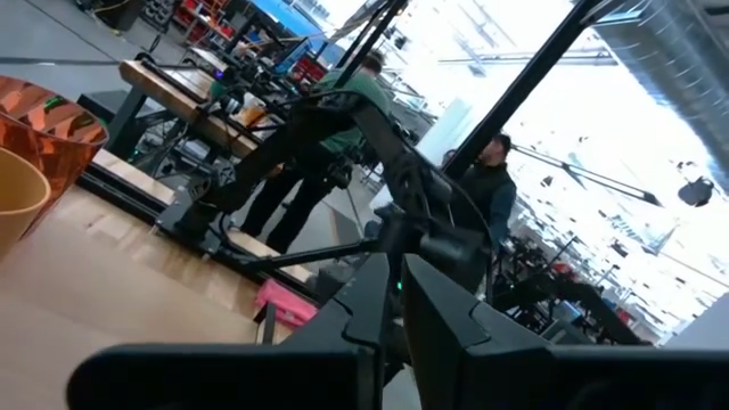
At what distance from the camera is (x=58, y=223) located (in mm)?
356

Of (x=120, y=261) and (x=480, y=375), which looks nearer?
(x=480, y=375)

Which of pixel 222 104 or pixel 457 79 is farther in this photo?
pixel 457 79

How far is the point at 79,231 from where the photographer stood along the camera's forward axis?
1.198ft

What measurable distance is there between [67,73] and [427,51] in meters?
3.705

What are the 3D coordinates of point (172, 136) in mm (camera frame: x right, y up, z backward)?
(-1332, 494, -2516)

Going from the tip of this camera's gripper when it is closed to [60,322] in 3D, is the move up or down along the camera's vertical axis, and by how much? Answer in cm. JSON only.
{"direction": "down", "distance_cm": 6.9}

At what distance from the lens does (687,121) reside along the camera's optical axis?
255.8cm

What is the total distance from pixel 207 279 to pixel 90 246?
33.7cm

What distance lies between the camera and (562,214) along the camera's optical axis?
4.197 meters

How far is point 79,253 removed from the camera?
13.58 inches

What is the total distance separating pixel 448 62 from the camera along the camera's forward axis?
15.166 feet

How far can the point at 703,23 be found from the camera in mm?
2096

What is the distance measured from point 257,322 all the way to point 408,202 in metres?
0.246

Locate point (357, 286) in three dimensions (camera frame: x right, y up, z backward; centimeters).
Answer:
(-0.2, -1.7, -8.1)

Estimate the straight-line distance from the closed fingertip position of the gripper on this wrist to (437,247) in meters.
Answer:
0.346

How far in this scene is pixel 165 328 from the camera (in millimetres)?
342

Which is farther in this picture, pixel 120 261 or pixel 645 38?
pixel 645 38

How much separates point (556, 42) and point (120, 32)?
18.450 feet

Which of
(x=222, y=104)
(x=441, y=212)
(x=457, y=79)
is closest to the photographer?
(x=441, y=212)

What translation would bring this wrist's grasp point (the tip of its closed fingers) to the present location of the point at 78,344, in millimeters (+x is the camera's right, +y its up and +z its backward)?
(-228, -84, -166)

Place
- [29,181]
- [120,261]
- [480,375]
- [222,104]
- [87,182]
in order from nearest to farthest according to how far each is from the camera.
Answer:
[480,375] → [29,181] → [120,261] → [87,182] → [222,104]

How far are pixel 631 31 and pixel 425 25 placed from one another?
2.789 m

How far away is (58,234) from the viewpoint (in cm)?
34.7

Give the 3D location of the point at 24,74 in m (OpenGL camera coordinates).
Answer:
(-2.350, 0.916, -2.510)

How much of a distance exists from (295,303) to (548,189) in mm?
4178

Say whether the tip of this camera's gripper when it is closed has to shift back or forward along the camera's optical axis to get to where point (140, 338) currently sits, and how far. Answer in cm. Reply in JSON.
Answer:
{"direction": "forward", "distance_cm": 20.6}
